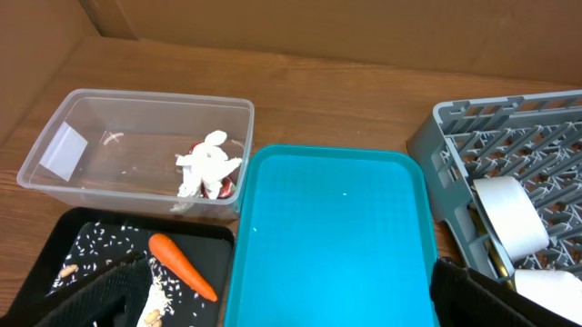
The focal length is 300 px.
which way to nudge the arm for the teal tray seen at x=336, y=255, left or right Right, that's it.
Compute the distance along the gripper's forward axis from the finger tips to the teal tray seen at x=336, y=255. Something like 0.273 m.
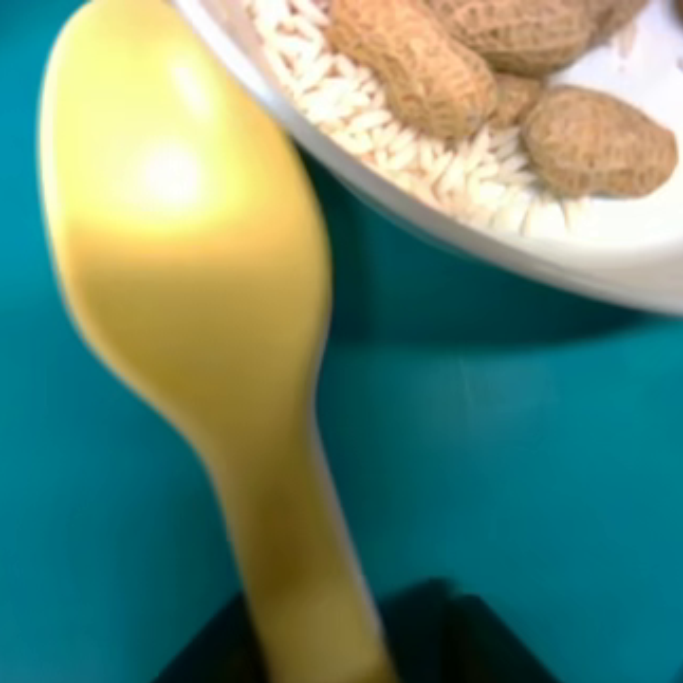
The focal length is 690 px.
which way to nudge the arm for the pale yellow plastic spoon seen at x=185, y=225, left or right Left, that's it.
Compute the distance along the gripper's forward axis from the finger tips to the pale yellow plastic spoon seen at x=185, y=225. Something like 0.013 m.
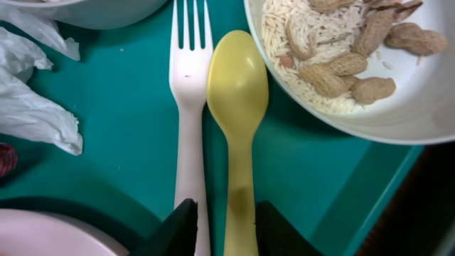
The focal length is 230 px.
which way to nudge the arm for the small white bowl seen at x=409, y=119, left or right Right, that's it.
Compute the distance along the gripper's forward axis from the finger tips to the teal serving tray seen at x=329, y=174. Something like 0.035 m.
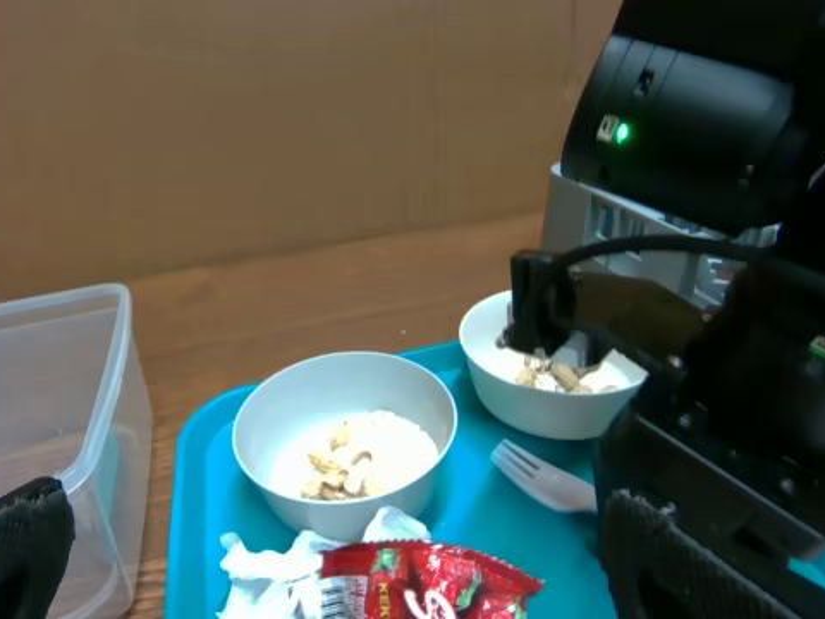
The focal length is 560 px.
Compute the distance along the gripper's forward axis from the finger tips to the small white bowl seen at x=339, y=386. Something like 0.228 m.
